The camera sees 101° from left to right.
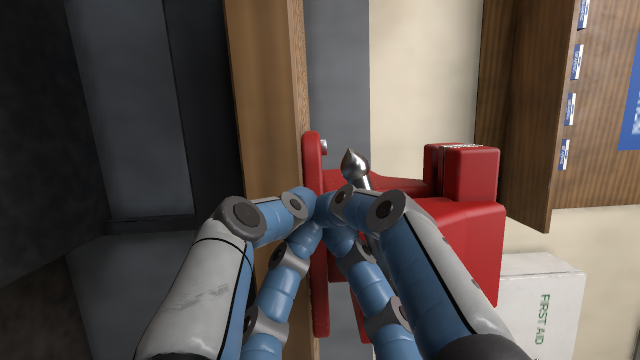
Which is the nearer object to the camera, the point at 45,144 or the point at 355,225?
the point at 355,225

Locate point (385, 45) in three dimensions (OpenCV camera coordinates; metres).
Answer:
(0.206, -0.422, 0.830)

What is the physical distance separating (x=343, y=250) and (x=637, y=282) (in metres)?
1.576

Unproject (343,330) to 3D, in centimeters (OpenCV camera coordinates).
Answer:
(9.2, 59.1, 103.8)

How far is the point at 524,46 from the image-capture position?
78.5 centimetres

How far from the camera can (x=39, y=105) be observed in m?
0.670

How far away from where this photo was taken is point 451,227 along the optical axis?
147mm

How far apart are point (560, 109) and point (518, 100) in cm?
14.8

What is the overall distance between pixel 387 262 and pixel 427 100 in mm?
914

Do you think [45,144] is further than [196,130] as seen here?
Yes

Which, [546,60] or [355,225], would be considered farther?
[546,60]

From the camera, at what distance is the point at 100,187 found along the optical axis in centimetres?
84.6

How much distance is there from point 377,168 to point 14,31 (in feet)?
3.315

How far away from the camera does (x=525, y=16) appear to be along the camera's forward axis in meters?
0.776

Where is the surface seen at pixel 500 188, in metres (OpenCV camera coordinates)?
(0.630, 0.030, 0.922)

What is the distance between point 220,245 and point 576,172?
49.34 inches

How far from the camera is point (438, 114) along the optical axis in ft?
2.881

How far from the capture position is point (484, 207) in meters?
0.160

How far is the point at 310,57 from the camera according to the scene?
830 millimetres

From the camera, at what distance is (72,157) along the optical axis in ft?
2.473

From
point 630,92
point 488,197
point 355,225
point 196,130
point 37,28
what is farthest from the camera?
point 630,92

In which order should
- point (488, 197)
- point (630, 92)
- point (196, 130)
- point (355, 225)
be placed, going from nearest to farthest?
point (355, 225)
point (488, 197)
point (196, 130)
point (630, 92)

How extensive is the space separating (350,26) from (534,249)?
1.035 m
